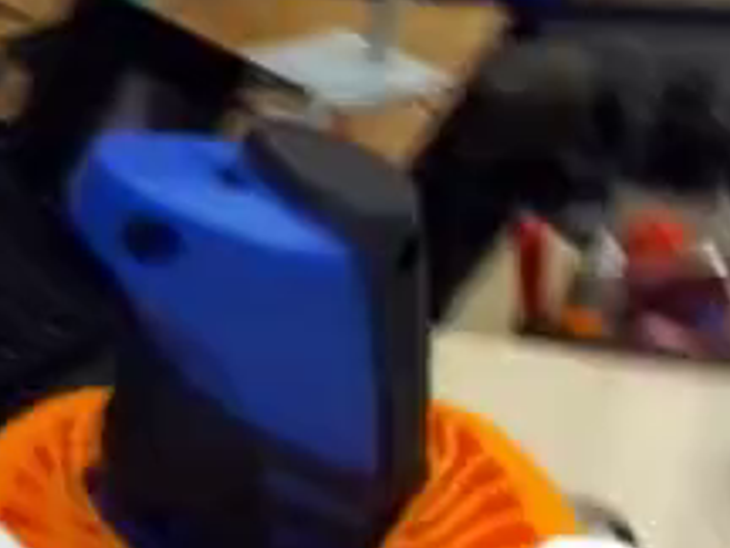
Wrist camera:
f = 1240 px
### The surface at (414, 45) or the surface at (532, 323), farther from camera?
a. the surface at (532, 323) b. the surface at (414, 45)
b

### How much distance lies between the surface at (414, 45) and the surface at (596, 191), point to point?
a. 0.981 meters b. 0.466 meters
a

### closer to camera: the surface at (701, 367) or the surface at (481, 120)?
a. the surface at (481, 120) b. the surface at (701, 367)
b

### I'd like the distance from the camera to the surface at (728, 279).
a. 1.176 meters b. 0.547 meters
a

### Determine the distance from the surface at (150, 302) to the surface at (532, 323).
a. 0.970 meters b. 1.367 meters
a

